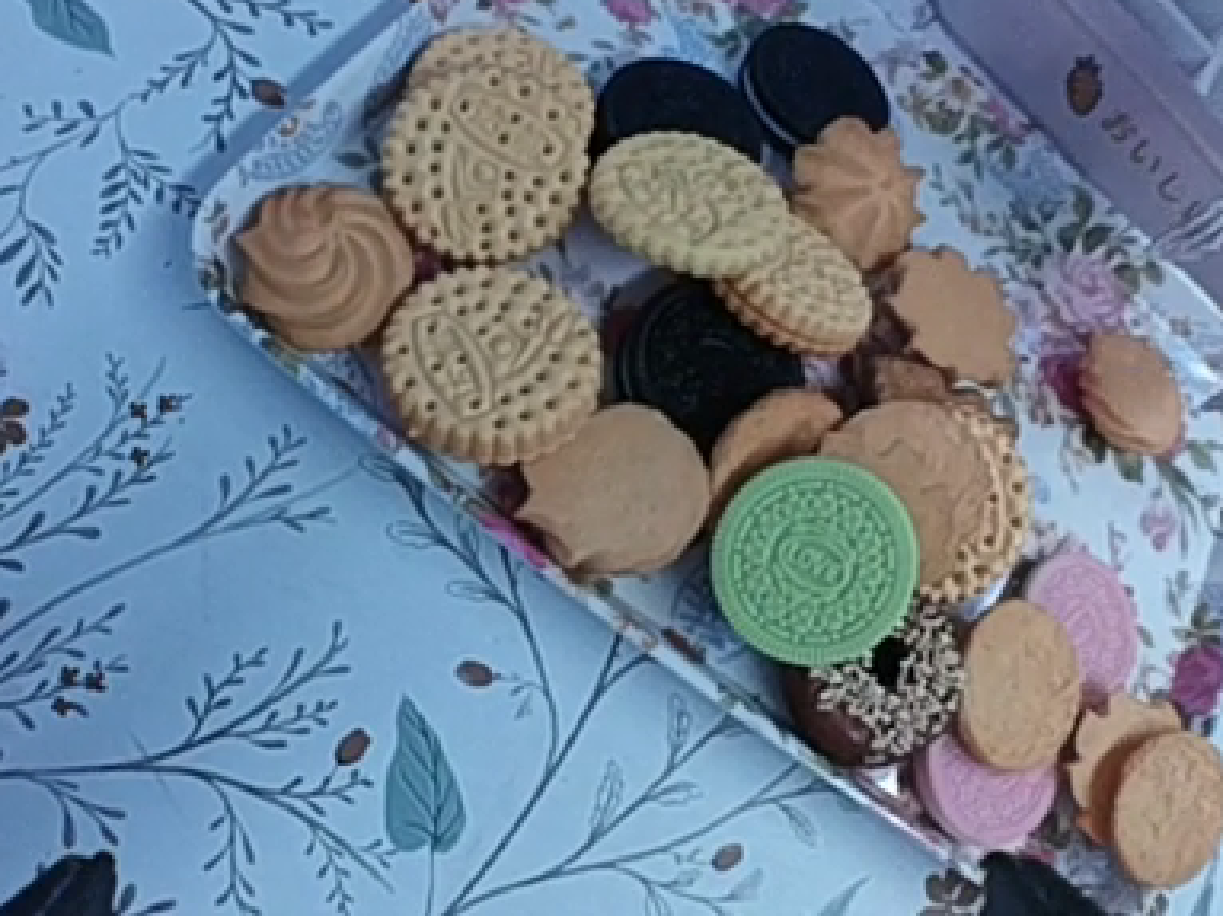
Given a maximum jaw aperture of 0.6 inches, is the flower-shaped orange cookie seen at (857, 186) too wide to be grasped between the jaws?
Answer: yes
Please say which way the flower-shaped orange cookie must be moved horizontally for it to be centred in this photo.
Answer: left
